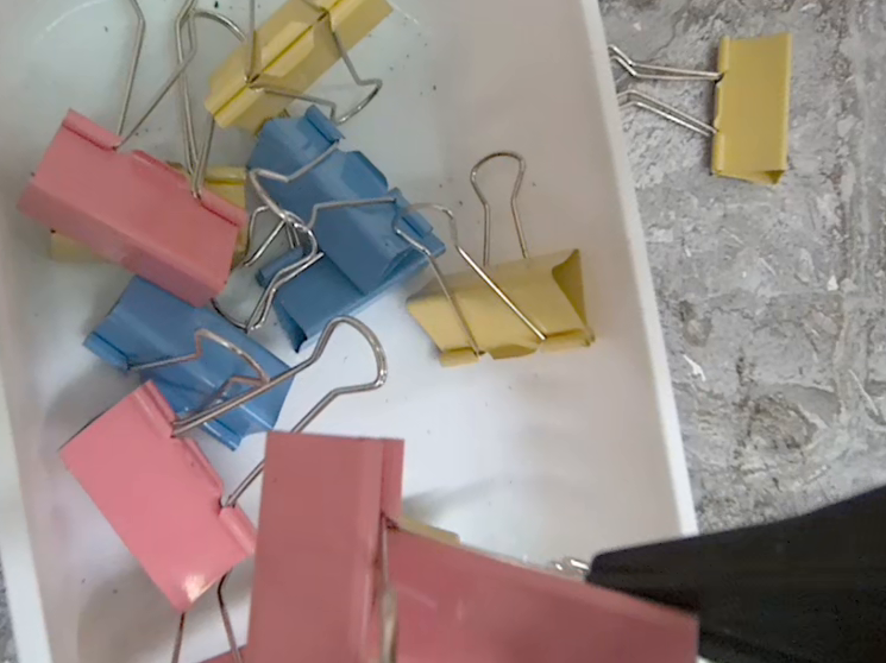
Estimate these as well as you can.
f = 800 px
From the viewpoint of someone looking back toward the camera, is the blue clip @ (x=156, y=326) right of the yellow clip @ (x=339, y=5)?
yes

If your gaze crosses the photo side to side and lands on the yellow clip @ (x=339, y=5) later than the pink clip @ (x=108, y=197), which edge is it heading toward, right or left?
right

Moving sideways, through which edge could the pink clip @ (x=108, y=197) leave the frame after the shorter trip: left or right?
left

